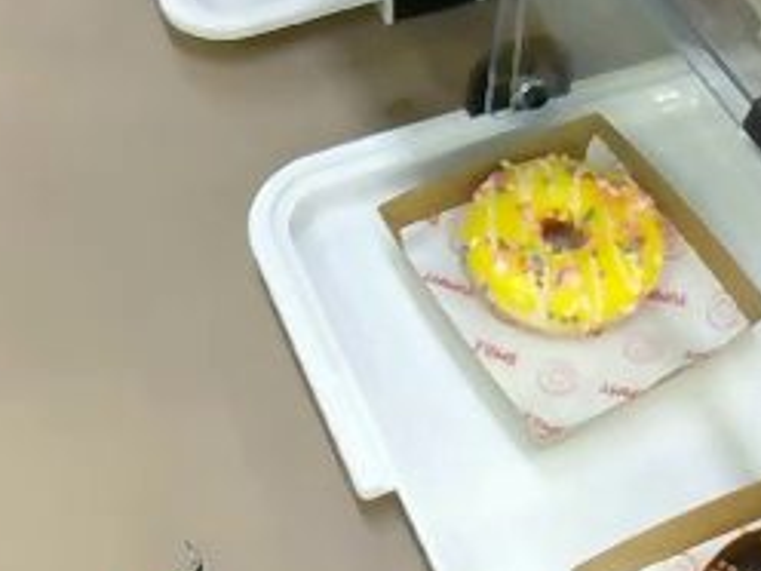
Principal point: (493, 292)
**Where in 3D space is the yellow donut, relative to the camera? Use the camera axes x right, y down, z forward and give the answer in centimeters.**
(3.3, -2.6, 51.0)

